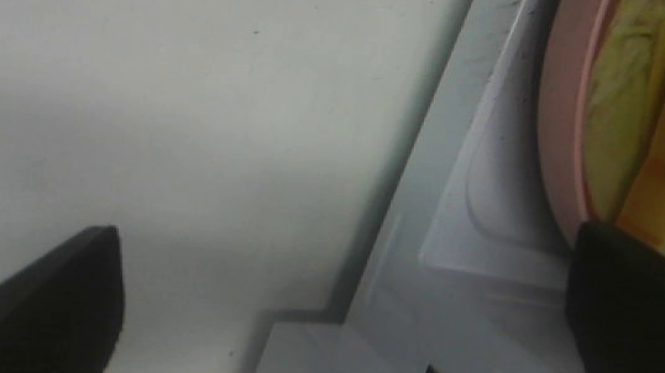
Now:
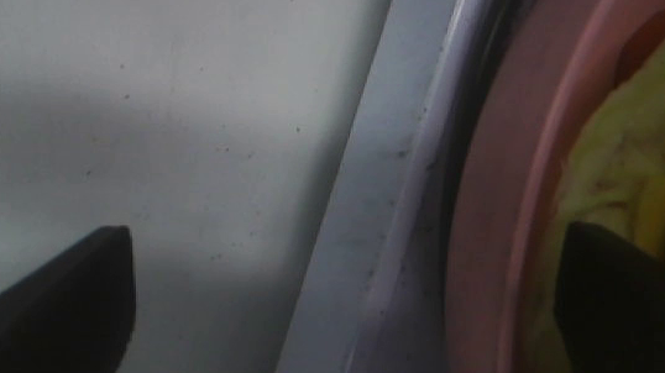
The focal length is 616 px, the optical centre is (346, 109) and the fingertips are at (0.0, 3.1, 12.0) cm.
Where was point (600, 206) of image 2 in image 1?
[636, 35]
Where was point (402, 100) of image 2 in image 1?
out of view
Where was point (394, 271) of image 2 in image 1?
[505, 75]
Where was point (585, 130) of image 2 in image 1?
out of view
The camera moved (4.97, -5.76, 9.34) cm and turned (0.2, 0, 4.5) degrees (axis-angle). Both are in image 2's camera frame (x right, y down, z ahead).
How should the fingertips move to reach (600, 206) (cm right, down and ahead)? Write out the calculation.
Same point in image 1: (636, 35)
Lens distortion: small
With the camera's turn undone = (636, 35) rotated by (-0.2, 0, -4.5) degrees = (629, 15)
Disparity in y = 15 - 206 = -191 px
Pixels from centre = 15 - 109 = -94 px
Depth = (focal length * move down - pixels from centre * move ahead) / disparity = (616 * (-5.76) - (-94) * 9.34) / (-191) = (-3548.16 - (-877.96)) / (-191) = -2670.2 / (-191) = 14.0 cm
Right of the camera = (x - centre x) * depth / focal length = (600 - 346) * 14.0 / 616 = 5.8 cm
Down from the camera = (y - centre y) * depth / focal length = (206 - 109) * 14.0 / 616 = 2.2 cm
From the fingertips = (right, down, depth) - fingertips = (5.8, 2.2, 14.0) - (0.0, 3.1, 12.0) = (5.8, -0.9, 2.0) cm
Would the fingertips close on that exact spot? no
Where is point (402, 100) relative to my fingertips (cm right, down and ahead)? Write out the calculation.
Same point in image 1: out of view, so can't triangulate
Depth by eye ~ 15.7 cm
Right of the camera = (x - centre x) * depth / focal length = (402 - 346) * 15.7 / 616 = 1.4 cm
Down from the camera = (y - centre y) * depth / focal length = (100 - 109) * 15.7 / 616 = -0.2 cm
From the fingertips = (right, down, depth) - fingertips = (1.4, -0.2, 15.7) - (0.0, 3.1, 12.0) = (1.4, -3.3, 3.7) cm
Would the fingertips close on that exact spot? no
